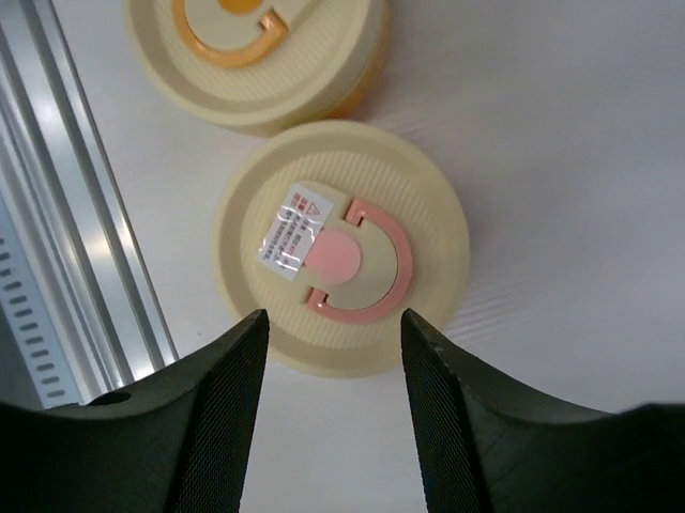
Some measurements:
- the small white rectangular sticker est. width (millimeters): 19
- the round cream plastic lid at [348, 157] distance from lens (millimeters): 179
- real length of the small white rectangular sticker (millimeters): 39
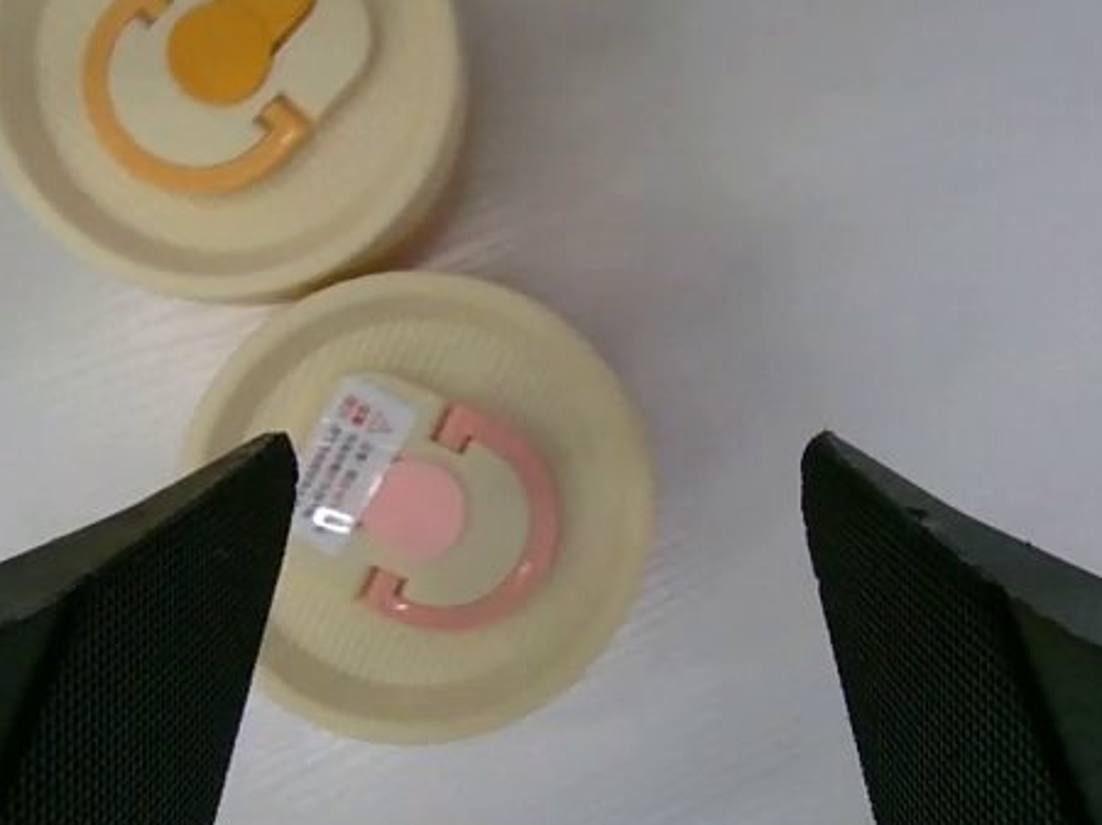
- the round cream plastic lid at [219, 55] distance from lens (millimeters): 226
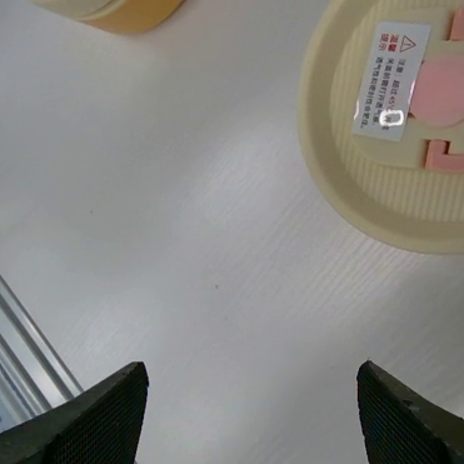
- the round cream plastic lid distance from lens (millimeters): 185
